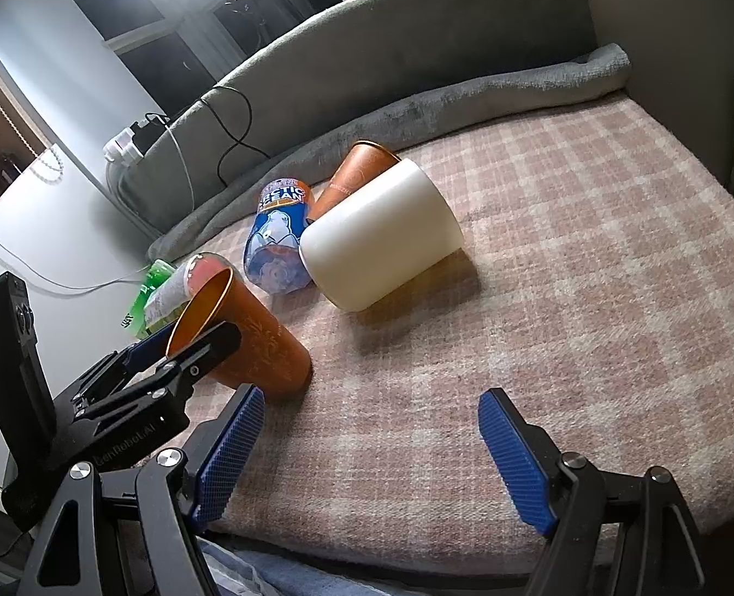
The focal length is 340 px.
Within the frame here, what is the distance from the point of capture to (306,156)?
410mm

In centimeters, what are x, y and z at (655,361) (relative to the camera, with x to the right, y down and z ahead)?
(14.6, 3.1, 12.1)

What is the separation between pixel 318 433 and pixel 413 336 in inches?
3.43

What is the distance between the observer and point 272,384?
210 mm

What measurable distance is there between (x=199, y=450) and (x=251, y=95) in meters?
0.448

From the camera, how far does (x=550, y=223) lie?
208mm

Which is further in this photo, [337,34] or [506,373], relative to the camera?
[337,34]

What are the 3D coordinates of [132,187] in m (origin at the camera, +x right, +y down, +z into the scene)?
(-0.455, -0.217, 0.514)

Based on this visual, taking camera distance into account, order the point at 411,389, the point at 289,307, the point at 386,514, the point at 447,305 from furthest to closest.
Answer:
1. the point at 289,307
2. the point at 447,305
3. the point at 411,389
4. the point at 386,514

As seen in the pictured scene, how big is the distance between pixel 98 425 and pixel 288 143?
432mm

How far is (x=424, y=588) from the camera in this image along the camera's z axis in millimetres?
143

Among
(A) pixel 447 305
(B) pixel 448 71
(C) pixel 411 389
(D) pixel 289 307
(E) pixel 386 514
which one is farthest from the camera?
(B) pixel 448 71

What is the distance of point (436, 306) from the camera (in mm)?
215

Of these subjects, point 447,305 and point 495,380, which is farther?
point 447,305

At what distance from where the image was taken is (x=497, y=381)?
165 millimetres

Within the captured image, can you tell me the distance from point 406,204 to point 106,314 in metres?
0.629

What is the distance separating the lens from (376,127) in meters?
0.365

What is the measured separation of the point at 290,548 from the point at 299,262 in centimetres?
22.1

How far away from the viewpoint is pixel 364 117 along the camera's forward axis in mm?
371

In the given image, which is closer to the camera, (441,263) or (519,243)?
(519,243)

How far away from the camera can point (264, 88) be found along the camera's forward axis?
368 mm

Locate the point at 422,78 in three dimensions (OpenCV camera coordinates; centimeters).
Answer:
(6.7, -26.6, 34.1)

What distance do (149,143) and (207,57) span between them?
742 millimetres
